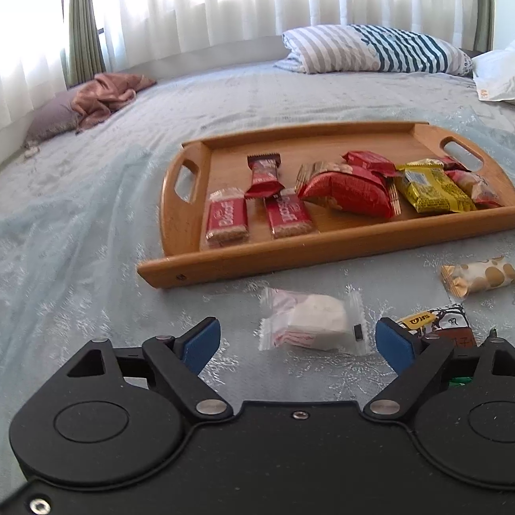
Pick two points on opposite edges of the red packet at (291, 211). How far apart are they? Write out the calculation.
True size ≈ 3.4 cm
Edges: (268, 218), (306, 208)
Size in pixels = sqrt((306 - 268)^2 + (218 - 208)^2) = 39 px
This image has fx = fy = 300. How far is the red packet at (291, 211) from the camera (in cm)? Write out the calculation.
Depth = focal length * true size / size in pixels = 300 * 3.4 / 39 = 26.2 cm
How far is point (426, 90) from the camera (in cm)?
75.7
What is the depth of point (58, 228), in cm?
27.0
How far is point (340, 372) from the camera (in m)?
0.156
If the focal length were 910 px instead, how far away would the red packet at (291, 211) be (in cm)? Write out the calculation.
Depth = focal length * true size / size in pixels = 910 * 3.4 / 39 = 79.3 cm
